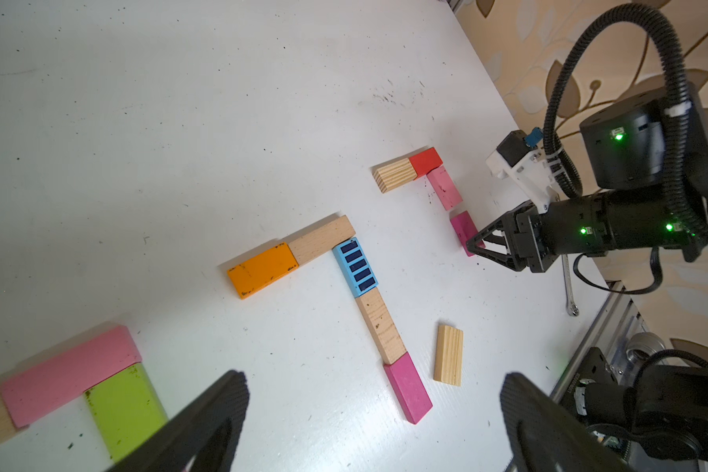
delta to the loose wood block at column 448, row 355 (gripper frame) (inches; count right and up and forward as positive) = (3.4, -7.0, 6.3)
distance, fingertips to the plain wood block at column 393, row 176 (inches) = 11.5
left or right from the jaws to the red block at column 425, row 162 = right
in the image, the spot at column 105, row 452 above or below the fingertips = below
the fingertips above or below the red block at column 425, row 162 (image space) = below
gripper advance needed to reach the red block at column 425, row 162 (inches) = 13.1
